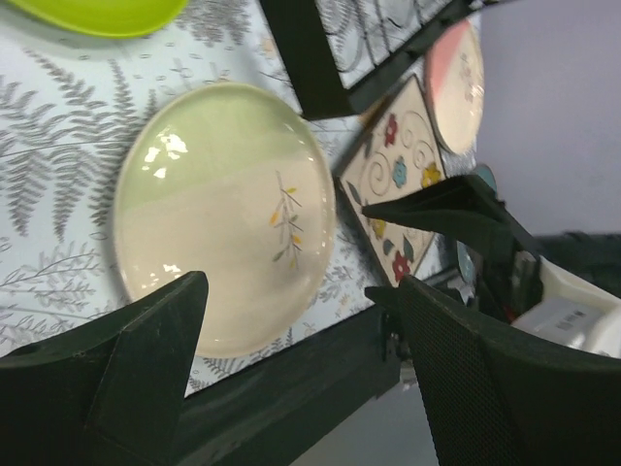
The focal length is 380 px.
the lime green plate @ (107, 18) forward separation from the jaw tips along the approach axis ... 5.8 inches
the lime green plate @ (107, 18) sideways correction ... left by 4.3 inches
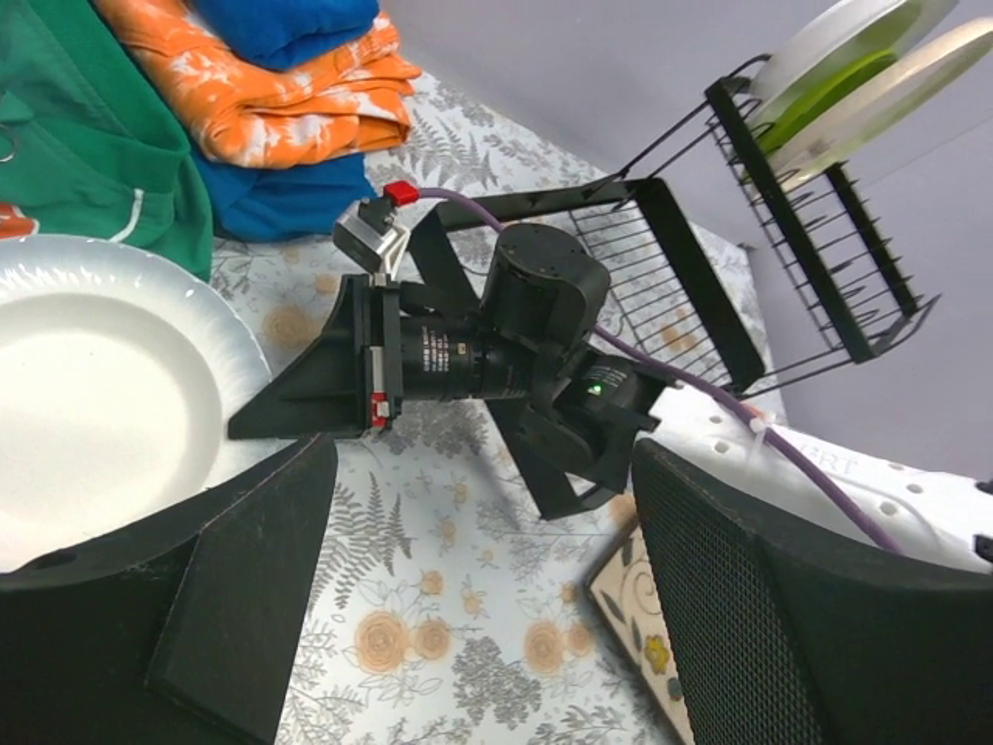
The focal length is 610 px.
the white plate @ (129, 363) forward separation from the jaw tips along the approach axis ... 6.7 inches
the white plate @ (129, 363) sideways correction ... left by 8.9 inches
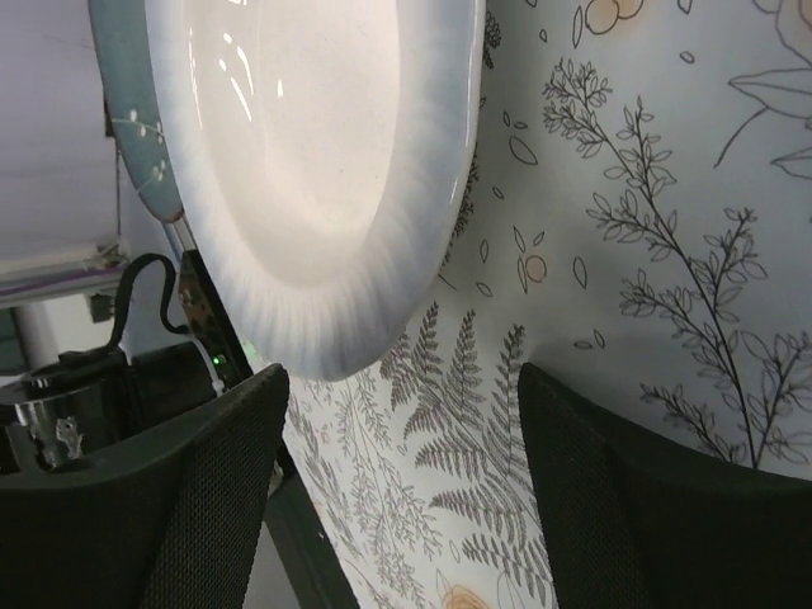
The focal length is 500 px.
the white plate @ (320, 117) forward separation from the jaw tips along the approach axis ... 3.9 inches
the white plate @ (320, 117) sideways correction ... left by 1.3 inches
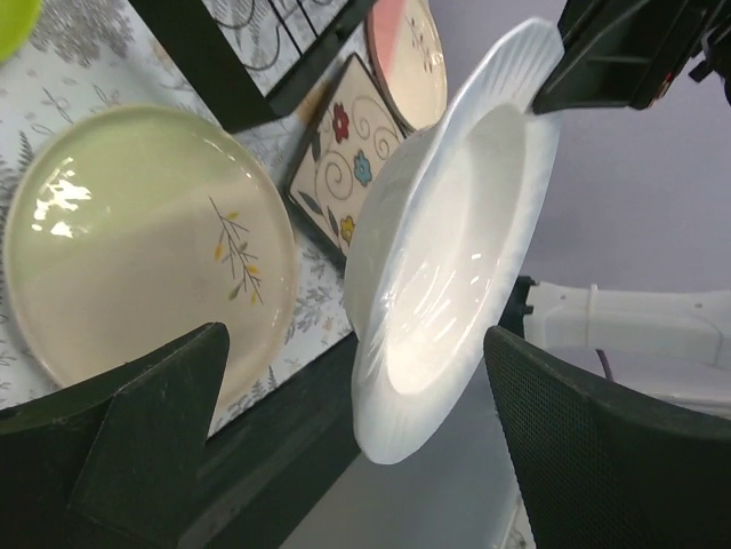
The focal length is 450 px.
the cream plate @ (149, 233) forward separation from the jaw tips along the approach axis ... 4.9 inches
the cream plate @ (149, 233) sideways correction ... left by 5.3 inches
